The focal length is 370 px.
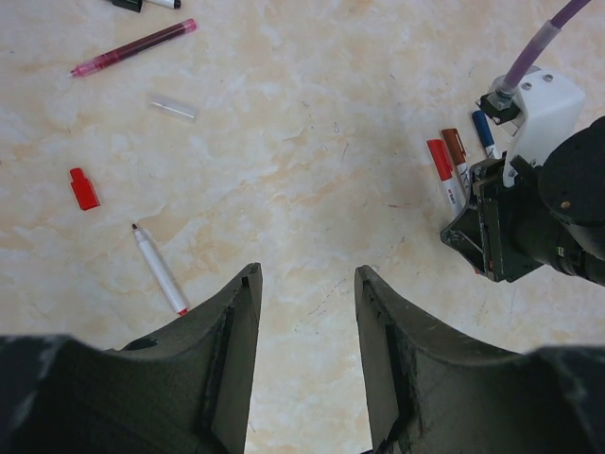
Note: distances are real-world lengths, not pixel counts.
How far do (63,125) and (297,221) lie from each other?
8.47 inches

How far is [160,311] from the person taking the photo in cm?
31.0

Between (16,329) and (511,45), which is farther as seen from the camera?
(511,45)

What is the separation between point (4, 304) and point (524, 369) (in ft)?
1.171

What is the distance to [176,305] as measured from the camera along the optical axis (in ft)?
1.019

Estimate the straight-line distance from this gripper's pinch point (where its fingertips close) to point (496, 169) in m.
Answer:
0.198

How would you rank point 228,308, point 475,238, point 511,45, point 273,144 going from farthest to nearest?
point 511,45 → point 273,144 → point 475,238 → point 228,308

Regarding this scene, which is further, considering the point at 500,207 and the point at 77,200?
the point at 77,200

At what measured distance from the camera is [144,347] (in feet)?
0.232

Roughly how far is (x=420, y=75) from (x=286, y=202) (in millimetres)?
211

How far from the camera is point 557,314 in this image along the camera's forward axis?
1.365 ft

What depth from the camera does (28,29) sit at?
30.8cm

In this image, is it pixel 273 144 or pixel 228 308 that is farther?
pixel 273 144

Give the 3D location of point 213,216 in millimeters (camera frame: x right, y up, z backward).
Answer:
(-84, 10, -330)

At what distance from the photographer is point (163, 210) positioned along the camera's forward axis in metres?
0.320

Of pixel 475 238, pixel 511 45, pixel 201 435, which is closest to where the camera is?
pixel 201 435

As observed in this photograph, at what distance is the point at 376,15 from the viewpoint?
39.8 cm

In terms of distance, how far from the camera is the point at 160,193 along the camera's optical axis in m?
0.320

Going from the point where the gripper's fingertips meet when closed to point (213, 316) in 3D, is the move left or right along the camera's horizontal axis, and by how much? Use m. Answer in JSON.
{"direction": "left", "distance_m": 0.025}

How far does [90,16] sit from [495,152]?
422mm

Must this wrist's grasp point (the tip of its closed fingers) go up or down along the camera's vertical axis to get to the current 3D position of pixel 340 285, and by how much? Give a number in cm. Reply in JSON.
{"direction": "down", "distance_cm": 3.6}

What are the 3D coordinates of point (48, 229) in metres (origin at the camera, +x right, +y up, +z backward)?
(-0.209, -0.001, -0.295)

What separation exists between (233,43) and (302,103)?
0.283ft

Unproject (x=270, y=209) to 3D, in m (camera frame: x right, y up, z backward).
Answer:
(-0.034, 0.017, -0.345)

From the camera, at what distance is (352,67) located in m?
0.383

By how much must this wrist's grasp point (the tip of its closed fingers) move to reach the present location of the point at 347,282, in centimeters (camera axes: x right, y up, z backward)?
(3.8, -3.3, -20.7)

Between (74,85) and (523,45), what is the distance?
19.42 inches
